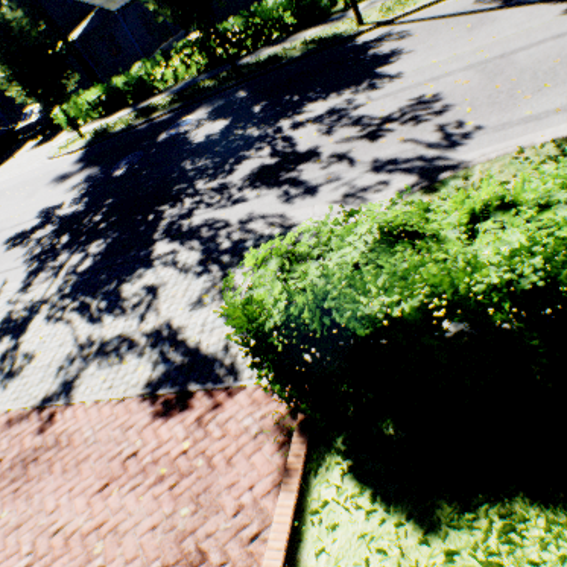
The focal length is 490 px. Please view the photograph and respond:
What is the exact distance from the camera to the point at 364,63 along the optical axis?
489 inches

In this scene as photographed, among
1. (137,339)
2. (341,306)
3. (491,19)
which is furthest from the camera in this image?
(491,19)

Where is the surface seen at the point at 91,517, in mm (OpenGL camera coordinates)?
(-2124, -2521, -5728)

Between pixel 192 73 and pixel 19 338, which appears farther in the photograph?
pixel 192 73

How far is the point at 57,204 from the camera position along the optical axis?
15.4 m

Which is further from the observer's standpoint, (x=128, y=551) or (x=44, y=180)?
(x=44, y=180)

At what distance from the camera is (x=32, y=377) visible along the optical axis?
8.56 m

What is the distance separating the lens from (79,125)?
2283 centimetres

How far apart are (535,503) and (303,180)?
6650mm

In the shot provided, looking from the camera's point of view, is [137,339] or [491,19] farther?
[491,19]

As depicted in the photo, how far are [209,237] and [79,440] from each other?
4073 mm

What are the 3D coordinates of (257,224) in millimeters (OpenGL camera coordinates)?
(-489, 1134, -8880)

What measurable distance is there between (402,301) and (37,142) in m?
27.2

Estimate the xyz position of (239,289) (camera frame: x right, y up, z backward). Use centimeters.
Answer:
(-43, -3, -475)

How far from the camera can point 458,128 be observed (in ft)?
27.0

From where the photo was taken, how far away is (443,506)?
429cm

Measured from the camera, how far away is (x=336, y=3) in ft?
54.8

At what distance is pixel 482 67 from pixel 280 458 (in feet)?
27.5

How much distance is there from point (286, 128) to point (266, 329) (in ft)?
27.0

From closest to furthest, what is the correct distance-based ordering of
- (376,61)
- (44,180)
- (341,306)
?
1. (341,306)
2. (376,61)
3. (44,180)

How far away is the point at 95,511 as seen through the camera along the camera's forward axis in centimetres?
578

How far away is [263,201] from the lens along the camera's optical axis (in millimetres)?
9398

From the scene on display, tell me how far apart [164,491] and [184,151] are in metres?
10.2
